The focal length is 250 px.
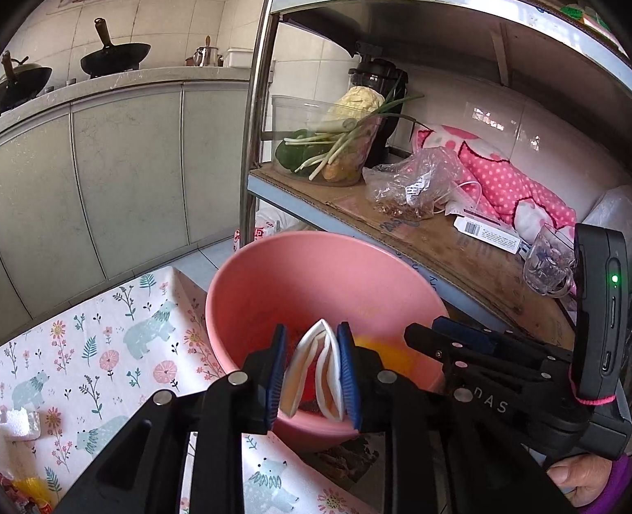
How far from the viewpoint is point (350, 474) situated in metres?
0.256

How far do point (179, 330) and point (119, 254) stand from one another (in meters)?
0.820

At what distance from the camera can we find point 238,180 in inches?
40.09

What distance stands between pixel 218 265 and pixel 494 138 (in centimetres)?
105.8

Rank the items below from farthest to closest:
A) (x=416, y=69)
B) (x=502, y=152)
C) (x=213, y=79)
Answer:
(x=213, y=79)
(x=416, y=69)
(x=502, y=152)

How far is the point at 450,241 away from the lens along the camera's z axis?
339mm

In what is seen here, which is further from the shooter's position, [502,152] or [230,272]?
[502,152]

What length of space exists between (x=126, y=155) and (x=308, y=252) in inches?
29.31

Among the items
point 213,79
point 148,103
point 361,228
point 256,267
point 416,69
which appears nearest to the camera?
point 256,267

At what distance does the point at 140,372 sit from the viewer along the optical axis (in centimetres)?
15.4

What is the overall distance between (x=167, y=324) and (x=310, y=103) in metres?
0.383

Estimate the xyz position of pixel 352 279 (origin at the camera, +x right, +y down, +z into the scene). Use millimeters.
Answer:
(47, 28, 318)

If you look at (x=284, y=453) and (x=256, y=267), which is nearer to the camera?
(x=284, y=453)

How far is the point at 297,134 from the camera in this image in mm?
414

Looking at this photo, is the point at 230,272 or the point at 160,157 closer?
the point at 230,272

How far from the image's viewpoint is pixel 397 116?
421 millimetres

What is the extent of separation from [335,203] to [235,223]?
84.9 cm

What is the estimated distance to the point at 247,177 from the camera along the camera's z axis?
19.56 inches

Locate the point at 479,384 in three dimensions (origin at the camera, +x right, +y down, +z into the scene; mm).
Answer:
(73, 56, 85)

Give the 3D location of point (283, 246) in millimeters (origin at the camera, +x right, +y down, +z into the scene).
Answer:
(-37, -11, 280)

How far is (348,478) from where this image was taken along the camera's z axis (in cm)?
25.1

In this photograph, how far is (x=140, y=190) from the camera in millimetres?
697

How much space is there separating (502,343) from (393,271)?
16.0cm
